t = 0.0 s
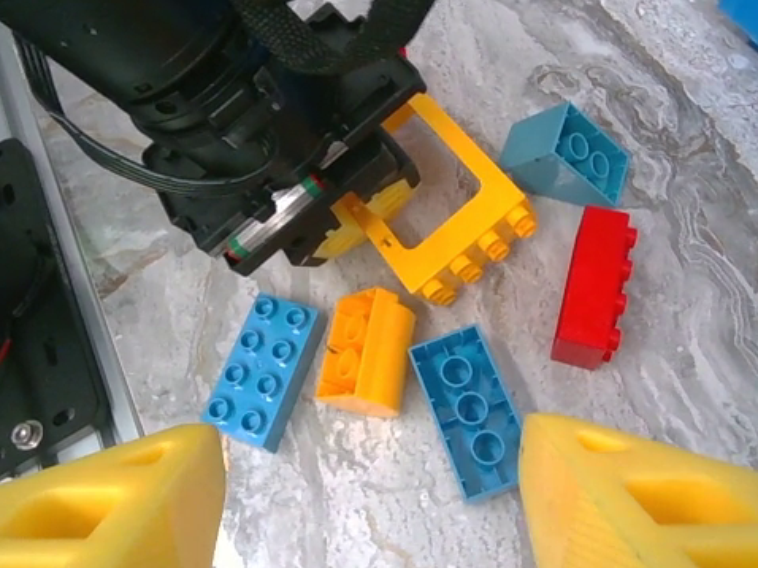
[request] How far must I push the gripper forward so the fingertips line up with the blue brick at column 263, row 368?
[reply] Roughly 149 millimetres.
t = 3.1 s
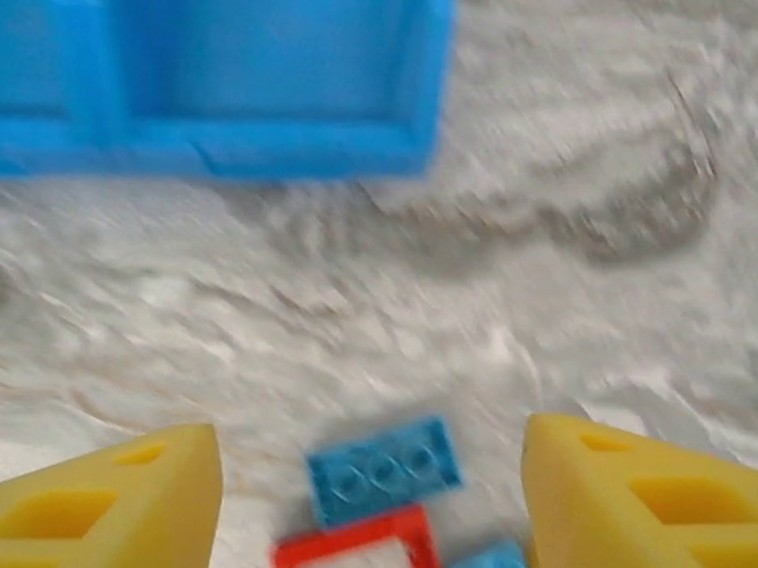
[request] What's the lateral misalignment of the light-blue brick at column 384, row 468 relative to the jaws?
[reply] Probably 8 millimetres to the right.
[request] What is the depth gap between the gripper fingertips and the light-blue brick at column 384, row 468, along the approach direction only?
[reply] Approx. 124 millimetres.
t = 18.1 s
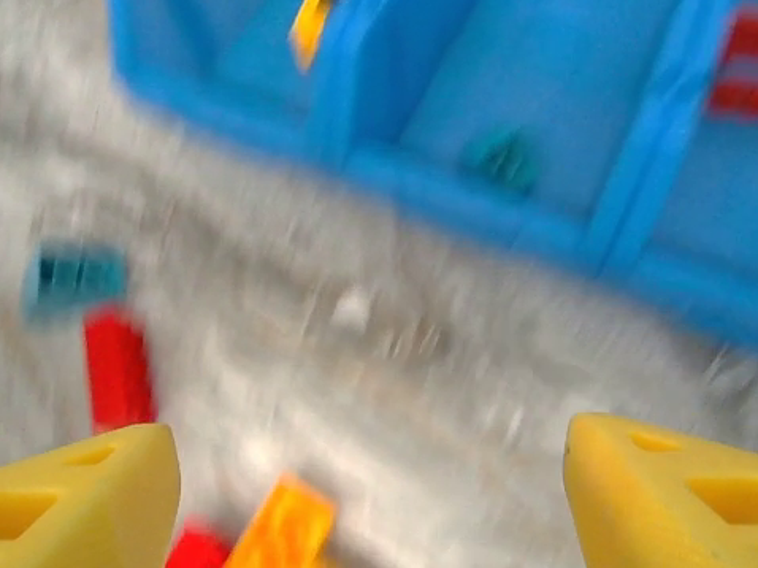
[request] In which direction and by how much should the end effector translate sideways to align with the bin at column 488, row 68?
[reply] Maybe 85 millimetres to the right.
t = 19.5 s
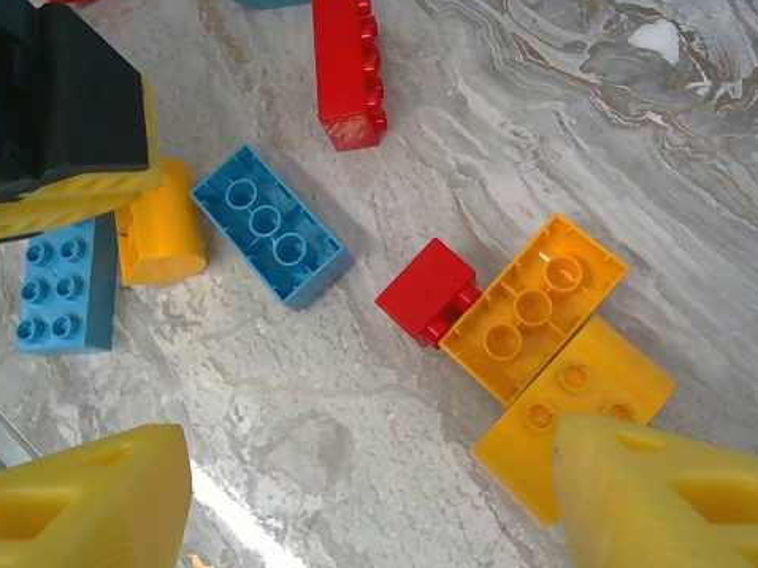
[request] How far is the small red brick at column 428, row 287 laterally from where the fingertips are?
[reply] I'd say 22 millimetres to the right.
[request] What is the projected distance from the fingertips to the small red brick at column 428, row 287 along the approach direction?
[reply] 112 millimetres more.
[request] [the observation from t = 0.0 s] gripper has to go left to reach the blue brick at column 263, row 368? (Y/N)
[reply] Y
